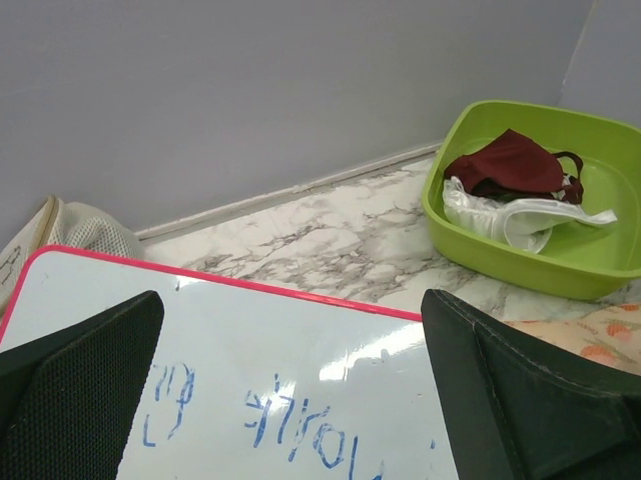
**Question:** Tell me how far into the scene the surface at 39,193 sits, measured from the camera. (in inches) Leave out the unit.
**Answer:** 21.5

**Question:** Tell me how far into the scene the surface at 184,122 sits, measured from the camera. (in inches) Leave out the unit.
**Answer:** 22.5

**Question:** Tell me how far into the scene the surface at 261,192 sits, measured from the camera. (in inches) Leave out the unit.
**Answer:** 27.6

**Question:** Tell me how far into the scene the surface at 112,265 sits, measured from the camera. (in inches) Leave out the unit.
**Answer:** 14.1

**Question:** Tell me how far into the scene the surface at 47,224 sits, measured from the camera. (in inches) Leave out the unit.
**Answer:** 18.1

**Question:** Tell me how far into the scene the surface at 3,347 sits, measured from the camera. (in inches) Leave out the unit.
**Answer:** 13.6

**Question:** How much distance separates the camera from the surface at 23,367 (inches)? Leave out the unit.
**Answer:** 3.2

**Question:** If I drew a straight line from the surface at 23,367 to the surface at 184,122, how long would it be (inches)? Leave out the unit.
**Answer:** 21.2

